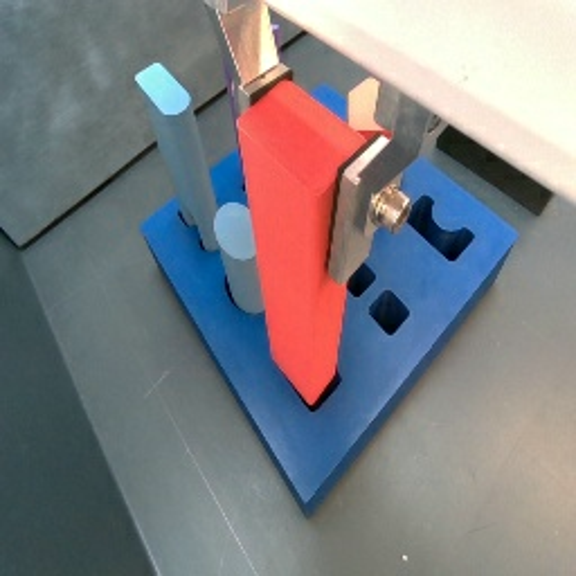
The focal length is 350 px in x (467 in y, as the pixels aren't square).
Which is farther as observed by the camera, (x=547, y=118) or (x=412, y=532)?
(x=412, y=532)

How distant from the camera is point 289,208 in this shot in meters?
0.128

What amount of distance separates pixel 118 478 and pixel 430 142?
40.7 centimetres

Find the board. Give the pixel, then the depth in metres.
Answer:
(388, 390), 0.235 metres

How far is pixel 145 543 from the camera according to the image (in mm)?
253

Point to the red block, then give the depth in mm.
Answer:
[298,250], 139 mm

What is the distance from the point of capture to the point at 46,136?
1.270ft

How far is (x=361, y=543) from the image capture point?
9.46 inches

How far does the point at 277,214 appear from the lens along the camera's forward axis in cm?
13.8

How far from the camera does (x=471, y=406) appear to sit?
27.3 centimetres

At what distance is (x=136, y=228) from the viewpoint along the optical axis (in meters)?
0.388

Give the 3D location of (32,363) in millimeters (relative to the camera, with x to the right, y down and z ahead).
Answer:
(-201, 44, 281)

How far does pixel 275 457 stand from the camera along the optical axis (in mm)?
229

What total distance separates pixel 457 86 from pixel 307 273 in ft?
0.266

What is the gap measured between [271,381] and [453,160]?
11.49 inches

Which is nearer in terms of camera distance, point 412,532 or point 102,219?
point 412,532

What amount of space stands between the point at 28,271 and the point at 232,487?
0.947ft

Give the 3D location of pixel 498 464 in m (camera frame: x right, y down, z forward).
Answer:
(0.158, 0.095, 0.254)

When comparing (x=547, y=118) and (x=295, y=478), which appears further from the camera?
(x=295, y=478)
